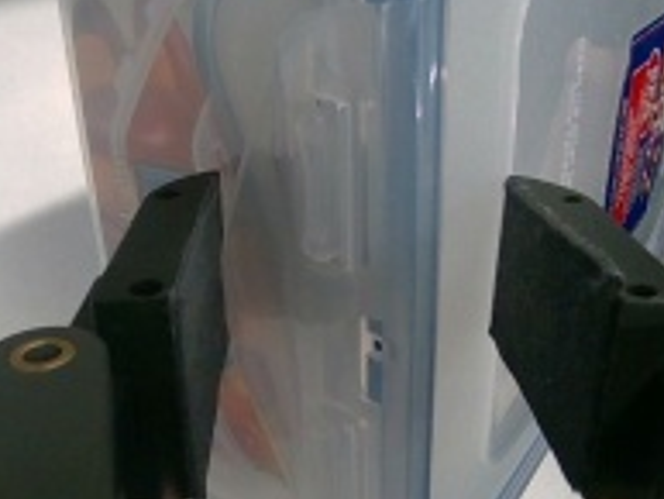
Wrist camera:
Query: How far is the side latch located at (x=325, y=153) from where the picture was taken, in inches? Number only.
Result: 4.1
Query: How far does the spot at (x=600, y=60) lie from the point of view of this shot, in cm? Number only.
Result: 18.3
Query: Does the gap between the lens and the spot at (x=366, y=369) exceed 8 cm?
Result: Yes.
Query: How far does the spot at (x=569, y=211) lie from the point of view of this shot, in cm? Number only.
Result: 10.0
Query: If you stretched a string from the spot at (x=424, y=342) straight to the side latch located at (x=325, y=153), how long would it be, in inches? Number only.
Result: 1.2
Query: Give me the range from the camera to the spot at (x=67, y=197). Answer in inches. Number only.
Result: 7.0
